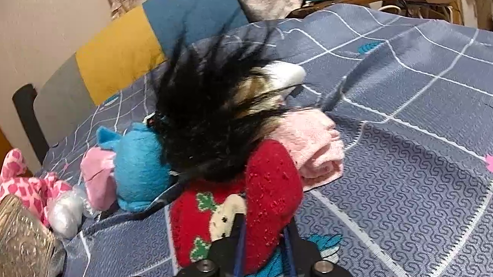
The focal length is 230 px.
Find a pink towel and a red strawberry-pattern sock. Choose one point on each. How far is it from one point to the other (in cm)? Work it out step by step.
Pink towel: at (307, 134), depth ≈ 13.7 cm
Red strawberry-pattern sock: at (274, 187), depth ≈ 10.1 cm
Gap in the image plane ≈ 3.5 cm
Depth gap = 13.7 - 10.1 = 3.6 cm
Straight-line distance = sqrt(gap in the image plane^2 + depth gap^2) = sqrt(3.5^2 + 3.6^2) = 5.0 cm
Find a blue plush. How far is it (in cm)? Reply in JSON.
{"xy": [141, 175], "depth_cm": 18.3}
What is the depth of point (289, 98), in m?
0.24
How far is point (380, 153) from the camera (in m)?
0.15
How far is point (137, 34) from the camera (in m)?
0.77
